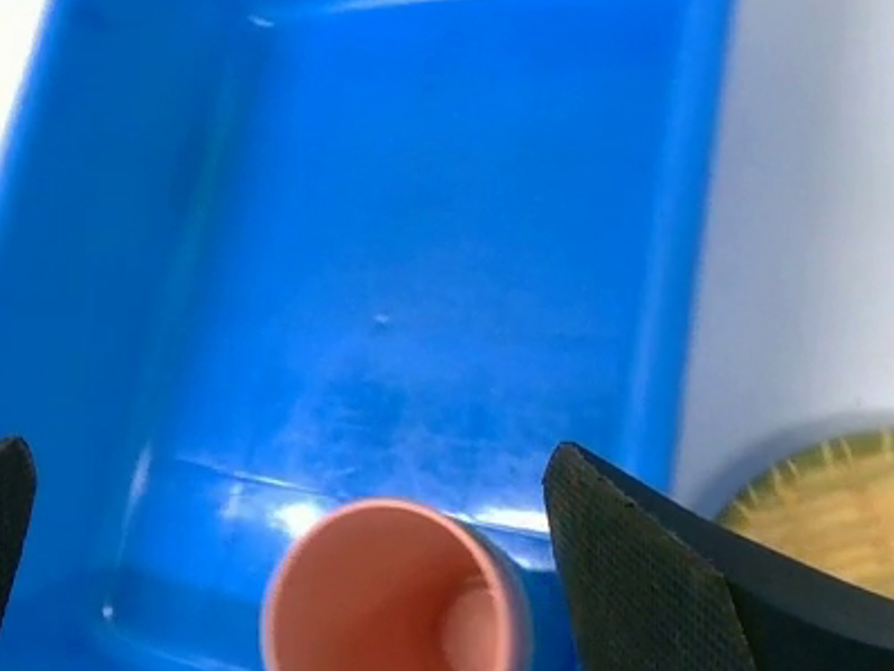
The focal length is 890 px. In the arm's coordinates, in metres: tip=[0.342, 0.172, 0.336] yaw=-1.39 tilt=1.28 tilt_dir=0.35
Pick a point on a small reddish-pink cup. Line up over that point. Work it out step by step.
Small reddish-pink cup: pixel (398, 616)
Going straight down, the gripper lands at: (643, 599)
Gap right in the picture ≈ -0.090 m
Gap up in the picture ≈ -0.010 m
Picture right, in the arm's axes = (cos(yaw), sin(yaw)) = (cos(-1.39), sin(-1.39)) = (0.180, -0.984)
Picture up, in the arm's axes = (-sin(yaw), cos(yaw)) = (0.984, 0.180)
Move = gap right * picture right + gap up * picture up = -0.090 * (0.180, -0.984) + (-0.010) * (0.984, 0.180) = (-0.026, 0.087) m
Target = tip + move = (0.342, 0.172) + (-0.026, 0.087) = (0.316, 0.259) m
Length of the move = sqrt((-0.026)^2 + 0.087^2) = 0.091 m
Lined up to begin with (within 0.02 m)? 0.091 >= 0.02, so no
